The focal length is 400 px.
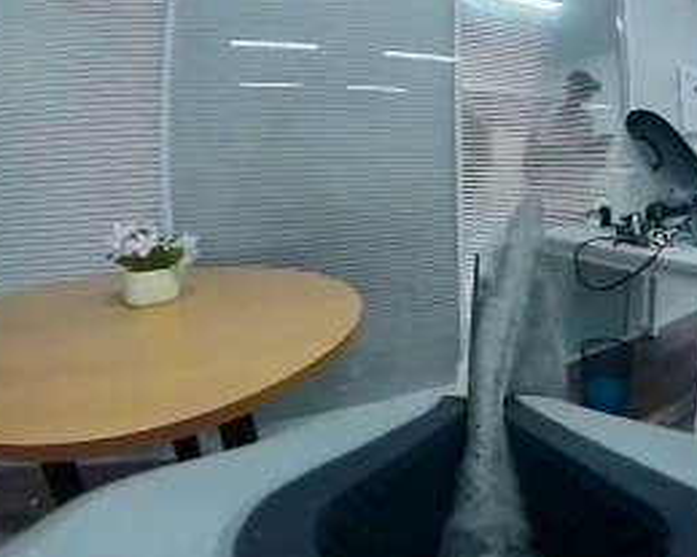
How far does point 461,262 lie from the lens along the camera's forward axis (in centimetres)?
168.4

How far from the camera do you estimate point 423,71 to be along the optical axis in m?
1.46

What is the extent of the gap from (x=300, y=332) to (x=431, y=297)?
3.373ft

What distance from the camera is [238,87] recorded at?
1.36m

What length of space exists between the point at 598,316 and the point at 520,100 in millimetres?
1250

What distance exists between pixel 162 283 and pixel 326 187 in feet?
2.38

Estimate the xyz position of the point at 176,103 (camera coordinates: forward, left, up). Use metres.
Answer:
(1.333, 0.616, 0.567)

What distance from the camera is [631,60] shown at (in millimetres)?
1631

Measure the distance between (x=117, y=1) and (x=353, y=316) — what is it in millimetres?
1363

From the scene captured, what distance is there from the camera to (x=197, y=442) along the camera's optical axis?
1256 mm

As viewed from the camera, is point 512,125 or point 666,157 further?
point 512,125

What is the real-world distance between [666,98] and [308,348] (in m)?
2.46

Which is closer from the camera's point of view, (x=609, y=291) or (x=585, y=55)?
(x=585, y=55)

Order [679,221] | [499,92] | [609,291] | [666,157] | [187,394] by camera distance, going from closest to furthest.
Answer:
1. [187,394]
2. [679,221]
3. [666,157]
4. [499,92]
5. [609,291]

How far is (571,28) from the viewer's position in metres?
1.53

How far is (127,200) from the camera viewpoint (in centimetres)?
137.8

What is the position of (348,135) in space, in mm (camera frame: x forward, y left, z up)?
(1472, 15, 526)

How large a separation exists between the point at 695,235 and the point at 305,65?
151.6 cm

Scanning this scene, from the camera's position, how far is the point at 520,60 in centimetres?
152.0

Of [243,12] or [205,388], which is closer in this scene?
[205,388]

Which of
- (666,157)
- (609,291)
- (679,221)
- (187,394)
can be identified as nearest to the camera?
(187,394)

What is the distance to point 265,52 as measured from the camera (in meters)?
1.34

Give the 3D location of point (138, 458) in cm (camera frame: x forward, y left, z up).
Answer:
(155.0, 81.4, -69.1)
